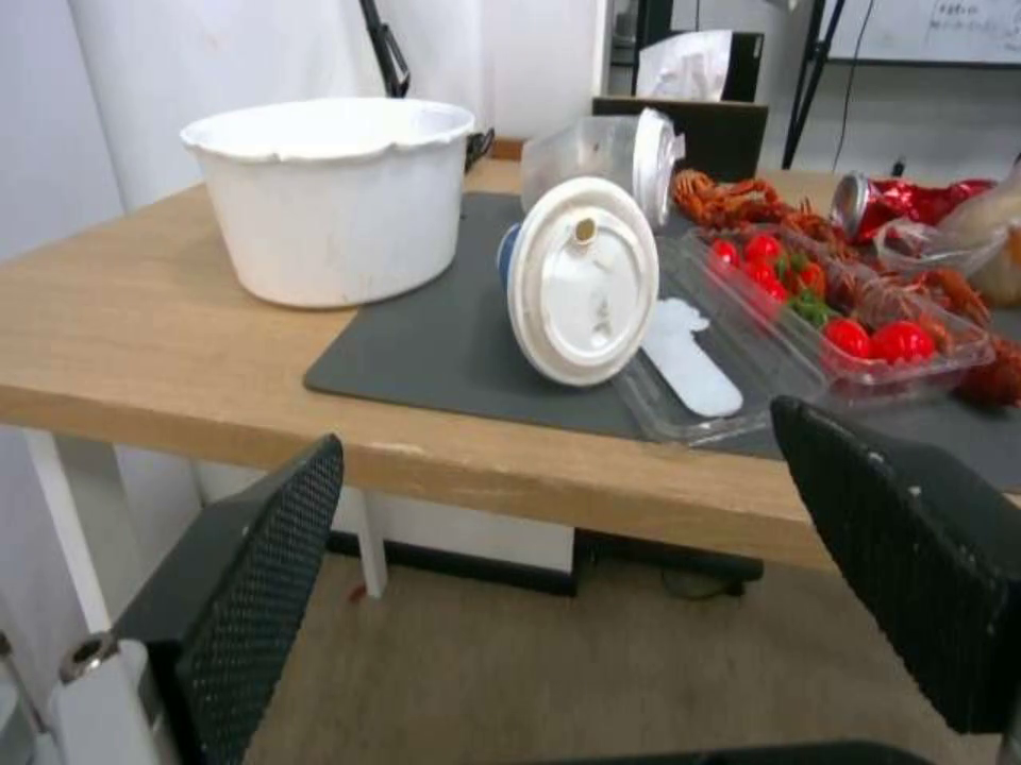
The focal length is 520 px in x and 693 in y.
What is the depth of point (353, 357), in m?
0.341
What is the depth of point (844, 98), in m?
2.377
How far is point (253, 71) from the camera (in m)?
0.877
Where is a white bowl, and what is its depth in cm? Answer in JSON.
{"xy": [335, 192], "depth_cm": 34.6}
